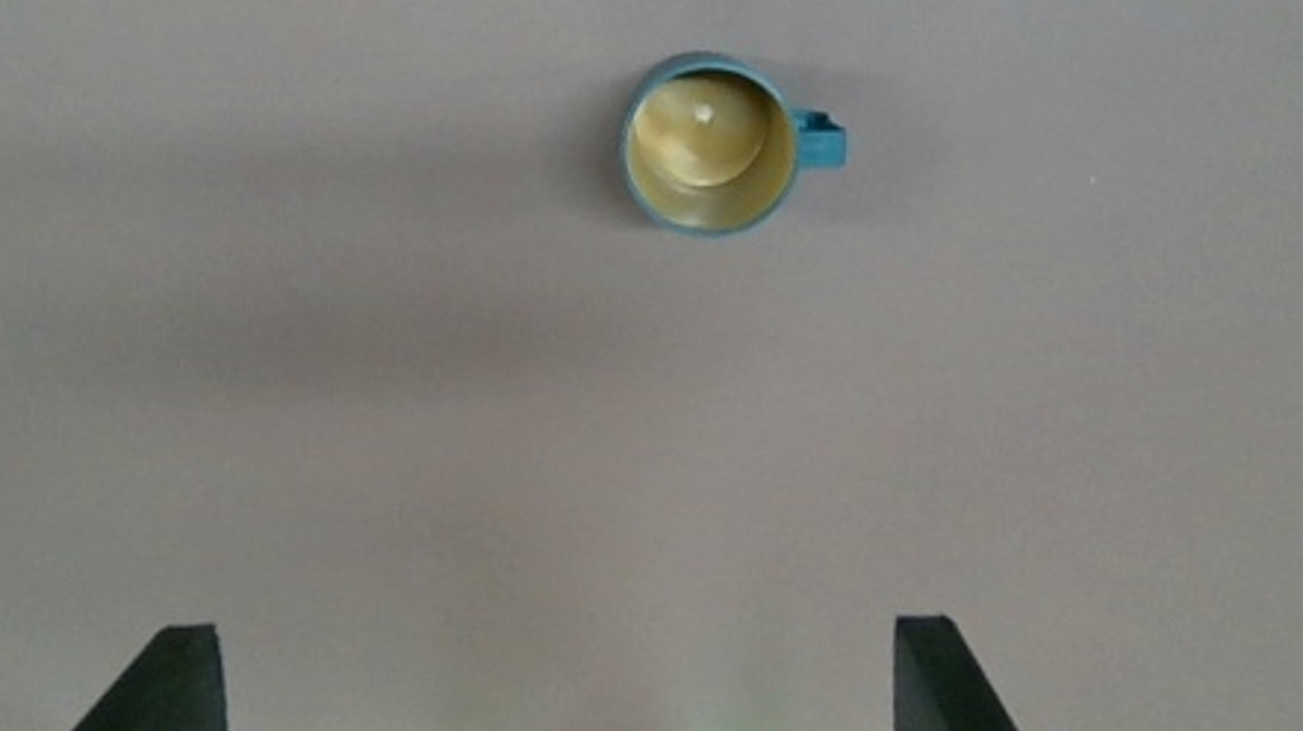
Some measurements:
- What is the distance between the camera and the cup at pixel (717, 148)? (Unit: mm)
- 605 millimetres
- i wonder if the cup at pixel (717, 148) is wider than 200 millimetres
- no
